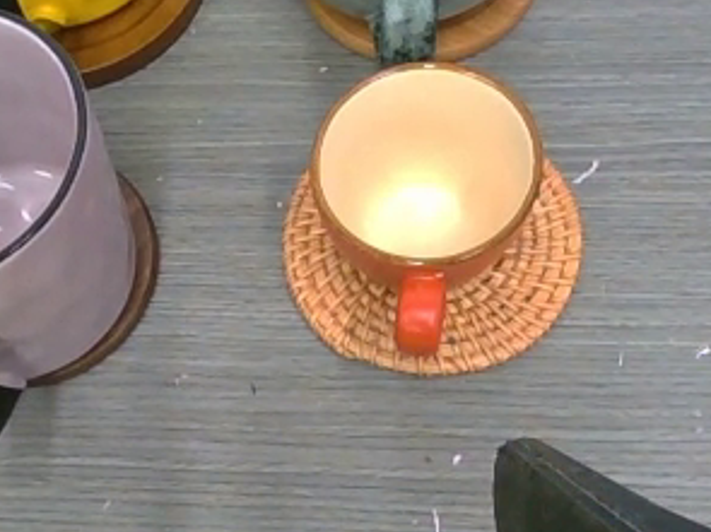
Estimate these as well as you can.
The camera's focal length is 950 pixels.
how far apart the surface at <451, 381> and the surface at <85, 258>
around 126mm
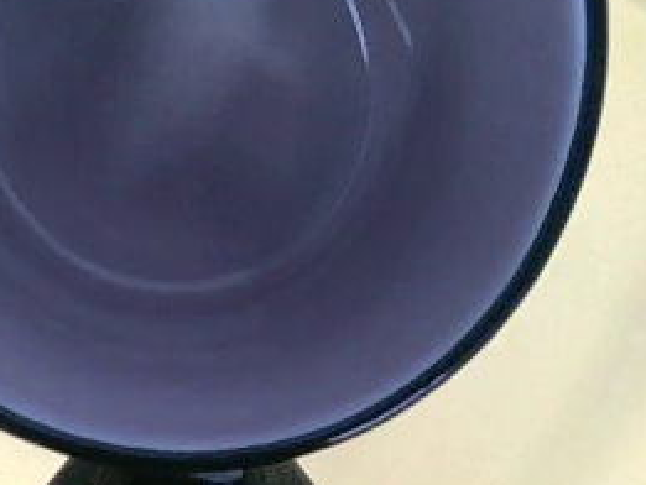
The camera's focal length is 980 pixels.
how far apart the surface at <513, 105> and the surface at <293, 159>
around 46mm
